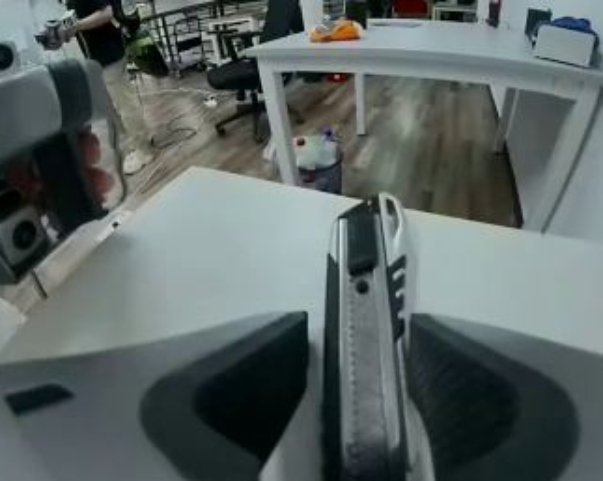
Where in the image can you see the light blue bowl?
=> Not in this picture
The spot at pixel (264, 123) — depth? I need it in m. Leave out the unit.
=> 2.10
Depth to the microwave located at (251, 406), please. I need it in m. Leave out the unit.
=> Not in frame
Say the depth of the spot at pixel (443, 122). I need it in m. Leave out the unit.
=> 1.80
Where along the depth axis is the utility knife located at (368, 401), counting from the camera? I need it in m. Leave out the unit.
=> 0.10
